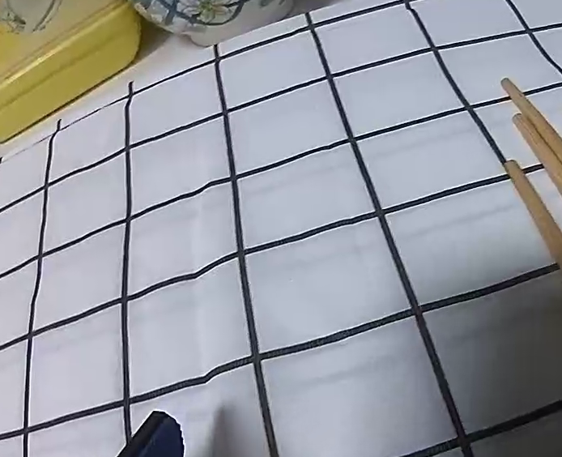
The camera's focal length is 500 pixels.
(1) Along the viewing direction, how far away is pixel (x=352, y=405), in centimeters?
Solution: 12.1cm
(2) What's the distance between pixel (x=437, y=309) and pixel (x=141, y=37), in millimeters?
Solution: 276mm
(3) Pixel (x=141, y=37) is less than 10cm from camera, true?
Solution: no
